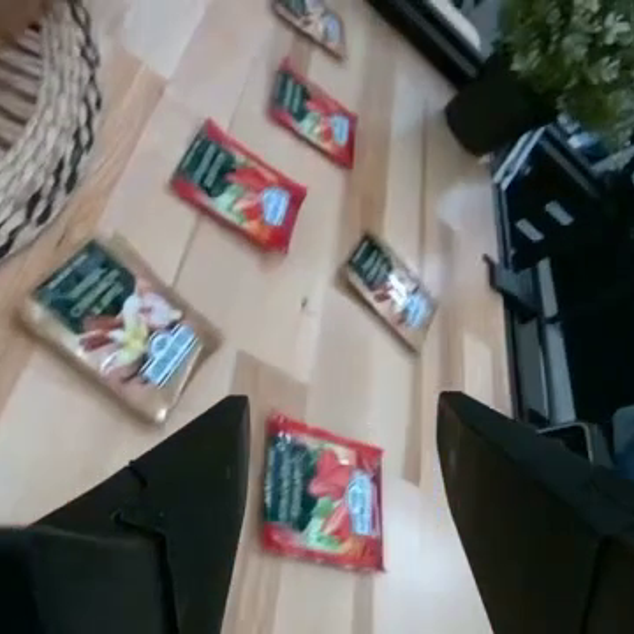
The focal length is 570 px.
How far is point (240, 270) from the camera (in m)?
0.312
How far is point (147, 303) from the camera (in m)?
0.260
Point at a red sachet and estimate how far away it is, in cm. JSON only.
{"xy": [321, 493], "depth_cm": 28.0}
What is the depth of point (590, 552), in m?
0.060
